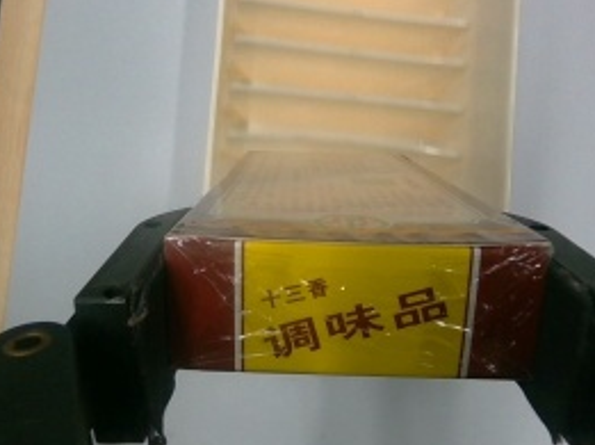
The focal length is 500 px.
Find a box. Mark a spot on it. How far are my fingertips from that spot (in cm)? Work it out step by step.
Where the fingertips would meet: pixel (327, 252), depth ≈ 11.2 cm
Box: pixel (352, 272), depth ≈ 7.5 cm
Ahead = object depth − fingertip depth = 7.5 − 11.2 = -3.7 cm
Right of the fingertips ≈ 0.1 cm
Down from the fingertips ≈ 0.1 cm
Total distance = √(ahead² + right² + down²) = √((-3.7)² + 0.1² + 0.1²) = 3.7 cm
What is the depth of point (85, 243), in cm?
30.4
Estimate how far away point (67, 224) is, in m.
0.303
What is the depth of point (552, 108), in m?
0.331
